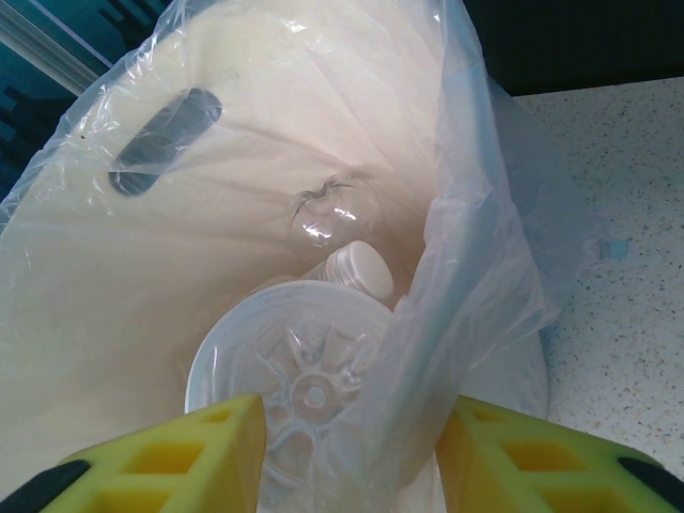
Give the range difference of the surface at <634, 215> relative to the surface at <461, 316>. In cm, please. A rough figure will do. 27cm
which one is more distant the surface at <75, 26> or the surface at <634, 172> The surface at <75, 26>
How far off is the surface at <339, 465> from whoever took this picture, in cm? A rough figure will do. 8cm
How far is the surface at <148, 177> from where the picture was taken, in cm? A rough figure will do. 26cm
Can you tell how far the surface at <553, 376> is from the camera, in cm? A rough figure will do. 33cm
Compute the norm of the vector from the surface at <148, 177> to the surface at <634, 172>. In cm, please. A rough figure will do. 39cm
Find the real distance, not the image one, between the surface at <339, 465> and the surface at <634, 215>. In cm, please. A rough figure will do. 38cm
